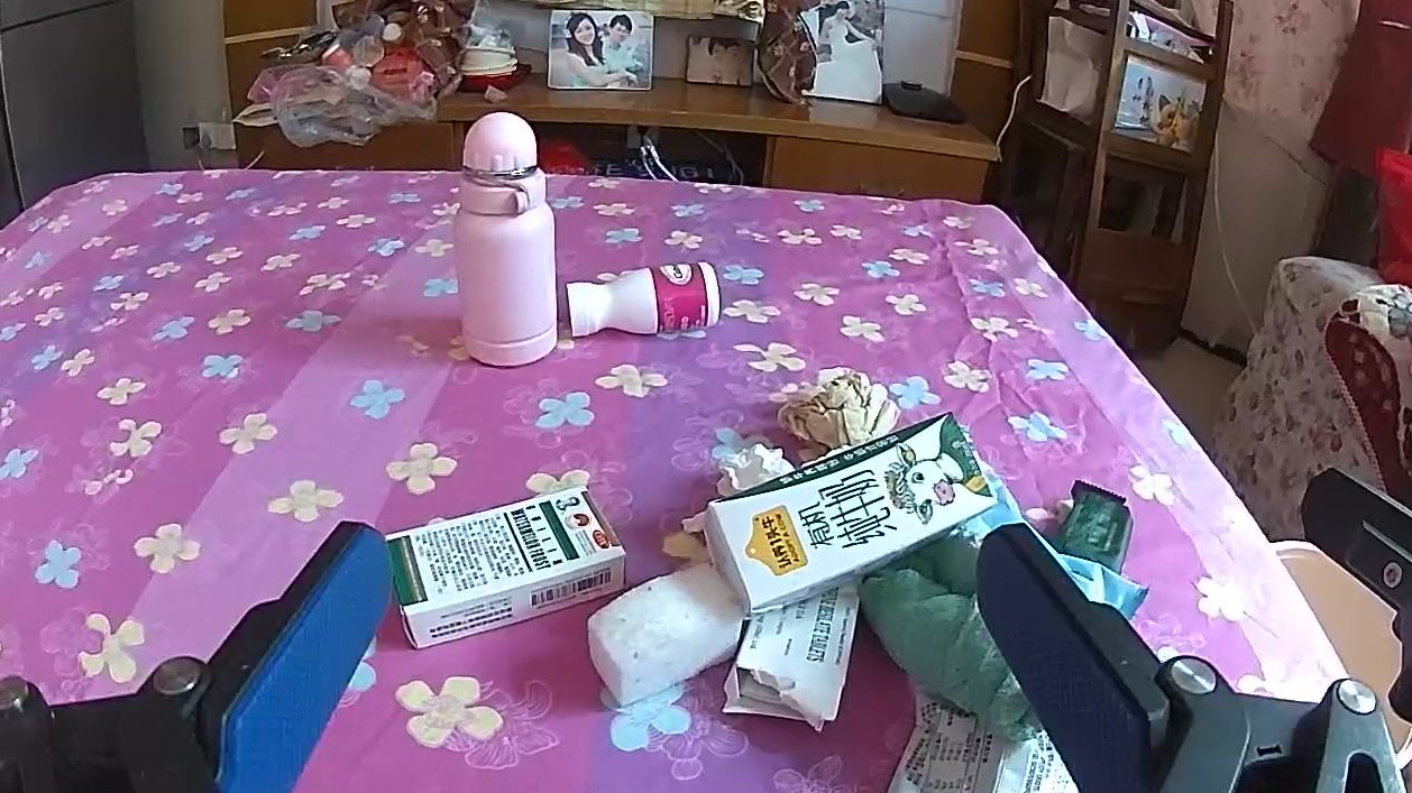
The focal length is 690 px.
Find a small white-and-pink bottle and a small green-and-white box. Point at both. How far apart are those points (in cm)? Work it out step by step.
Small white-and-pink bottle: pixel (648, 303), depth ≈ 49.2 cm
Small green-and-white box: pixel (507, 566), depth ≈ 28.2 cm
Difference in the image plane ≈ 13.4 cm
Depth difference = 49.2 − 28.2 = 21.0 cm
Distance = √(difference in the image plane² + depth difference²) = √(13.4² + 21.0²) = 24.9 cm
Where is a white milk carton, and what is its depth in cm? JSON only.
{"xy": [850, 516], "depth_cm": 26.6}
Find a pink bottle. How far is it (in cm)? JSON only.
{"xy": [507, 258], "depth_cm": 42.8}
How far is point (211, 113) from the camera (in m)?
1.68
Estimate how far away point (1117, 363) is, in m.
0.52
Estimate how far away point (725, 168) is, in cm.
160.5
